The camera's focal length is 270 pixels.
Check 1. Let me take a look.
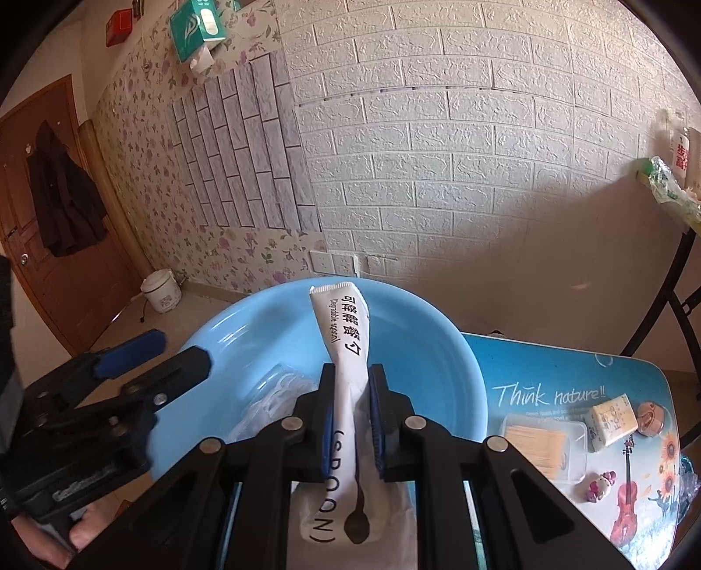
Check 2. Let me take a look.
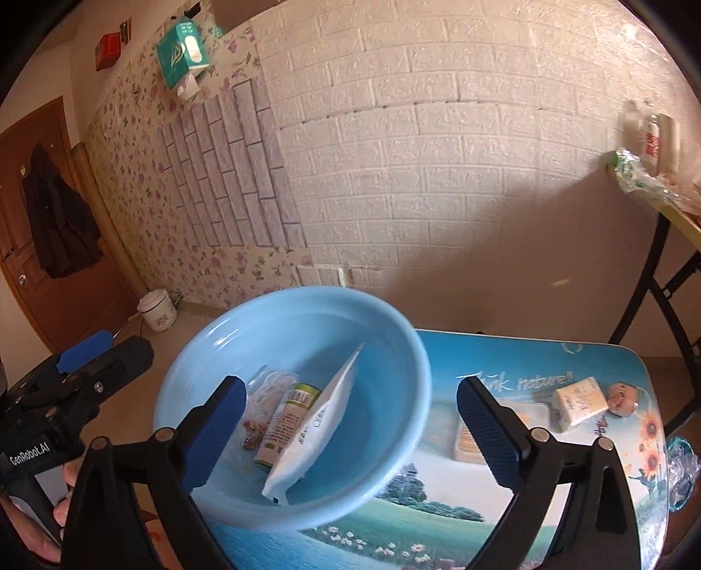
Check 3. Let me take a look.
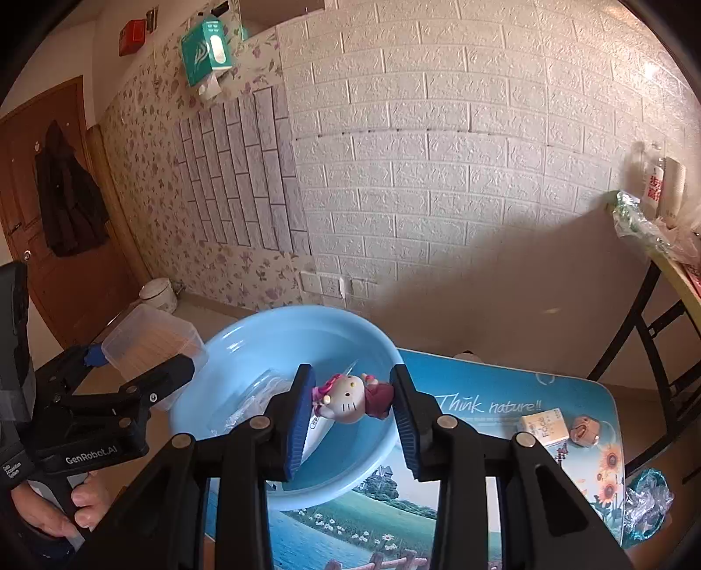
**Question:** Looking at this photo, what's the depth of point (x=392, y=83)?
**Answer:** ~48.3 cm

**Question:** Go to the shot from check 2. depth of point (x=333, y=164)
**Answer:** ~65.7 cm

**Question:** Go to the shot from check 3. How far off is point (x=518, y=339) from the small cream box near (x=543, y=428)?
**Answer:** ~62.4 cm

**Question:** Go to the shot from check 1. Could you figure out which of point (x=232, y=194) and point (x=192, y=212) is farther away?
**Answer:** Point (x=192, y=212)

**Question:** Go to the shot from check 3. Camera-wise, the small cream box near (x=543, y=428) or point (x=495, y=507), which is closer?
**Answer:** Point (x=495, y=507)

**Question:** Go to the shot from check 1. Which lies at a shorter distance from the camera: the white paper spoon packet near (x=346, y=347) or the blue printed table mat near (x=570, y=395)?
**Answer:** The white paper spoon packet

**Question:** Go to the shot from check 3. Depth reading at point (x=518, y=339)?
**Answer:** ~76.6 cm

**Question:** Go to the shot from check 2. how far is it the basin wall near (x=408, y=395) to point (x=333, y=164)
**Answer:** ~65.0 cm

